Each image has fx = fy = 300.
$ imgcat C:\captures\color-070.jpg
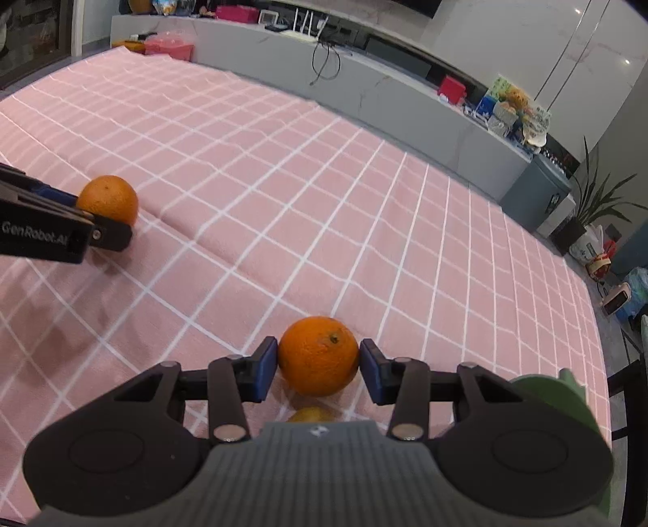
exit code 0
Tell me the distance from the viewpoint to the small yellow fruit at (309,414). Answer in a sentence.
That's 146mm.

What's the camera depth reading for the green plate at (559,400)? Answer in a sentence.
It's roughly 135mm from the lens.

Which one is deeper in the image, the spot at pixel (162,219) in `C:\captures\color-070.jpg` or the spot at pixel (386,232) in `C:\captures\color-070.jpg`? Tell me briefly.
Probably the spot at pixel (386,232) in `C:\captures\color-070.jpg`.

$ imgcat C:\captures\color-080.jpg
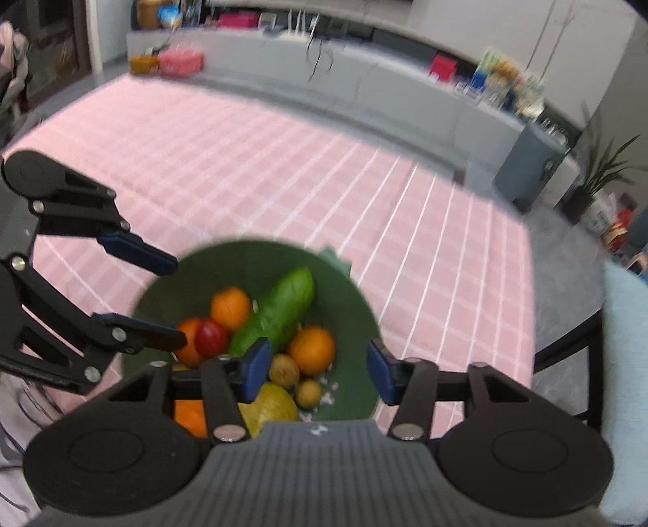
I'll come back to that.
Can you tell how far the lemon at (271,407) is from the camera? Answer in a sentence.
I'd say 196mm.

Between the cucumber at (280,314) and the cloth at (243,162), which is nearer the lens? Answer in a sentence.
The cucumber is nearer the lens.

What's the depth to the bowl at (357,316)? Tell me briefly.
About 242mm from the camera.

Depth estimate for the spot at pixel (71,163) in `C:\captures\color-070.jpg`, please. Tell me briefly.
Approximately 215mm.

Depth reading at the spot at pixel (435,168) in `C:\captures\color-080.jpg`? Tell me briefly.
About 1304mm.

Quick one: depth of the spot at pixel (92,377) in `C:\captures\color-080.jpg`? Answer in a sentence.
It's about 98mm away.

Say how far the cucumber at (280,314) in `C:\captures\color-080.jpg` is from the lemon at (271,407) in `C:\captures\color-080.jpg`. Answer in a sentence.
It comes to 76mm.

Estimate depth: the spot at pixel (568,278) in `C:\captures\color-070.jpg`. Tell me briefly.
Approximately 390mm.

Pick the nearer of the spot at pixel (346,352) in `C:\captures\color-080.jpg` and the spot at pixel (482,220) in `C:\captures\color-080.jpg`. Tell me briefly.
The spot at pixel (346,352) in `C:\captures\color-080.jpg`.

